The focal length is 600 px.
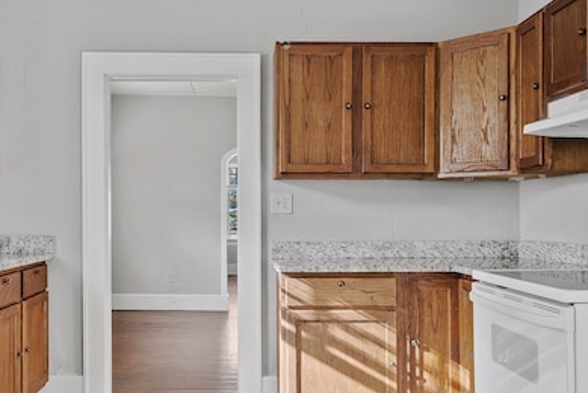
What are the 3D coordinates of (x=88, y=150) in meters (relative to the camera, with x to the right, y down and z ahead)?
(-1.19, -0.27, 3.41)

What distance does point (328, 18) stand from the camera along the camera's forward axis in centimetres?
358

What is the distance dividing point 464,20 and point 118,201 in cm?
447

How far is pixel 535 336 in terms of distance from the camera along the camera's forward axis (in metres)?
2.12

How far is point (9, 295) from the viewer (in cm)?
285

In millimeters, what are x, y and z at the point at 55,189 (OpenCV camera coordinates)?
(-1391, -40, 3418)

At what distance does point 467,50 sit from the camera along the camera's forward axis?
3.19 metres

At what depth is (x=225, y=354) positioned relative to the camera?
464cm

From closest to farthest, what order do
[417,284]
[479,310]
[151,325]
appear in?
[479,310] → [417,284] → [151,325]

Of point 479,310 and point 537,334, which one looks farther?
point 479,310

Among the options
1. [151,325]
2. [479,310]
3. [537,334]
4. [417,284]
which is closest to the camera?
[537,334]

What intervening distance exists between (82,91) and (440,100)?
2.01 m

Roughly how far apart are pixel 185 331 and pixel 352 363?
2875 millimetres

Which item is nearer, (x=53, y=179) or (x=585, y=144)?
(x=585, y=144)

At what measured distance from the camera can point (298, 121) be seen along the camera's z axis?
3.21m

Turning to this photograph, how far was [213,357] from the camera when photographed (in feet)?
14.9

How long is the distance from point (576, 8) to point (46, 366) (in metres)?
3.19

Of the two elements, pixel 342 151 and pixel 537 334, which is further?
pixel 342 151

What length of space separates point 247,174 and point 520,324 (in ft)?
5.80

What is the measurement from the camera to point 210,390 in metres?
3.69

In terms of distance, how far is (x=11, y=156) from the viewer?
3401 millimetres

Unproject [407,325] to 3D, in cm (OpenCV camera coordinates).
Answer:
(55, 64, 299)

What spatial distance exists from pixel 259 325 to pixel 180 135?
12.7 ft
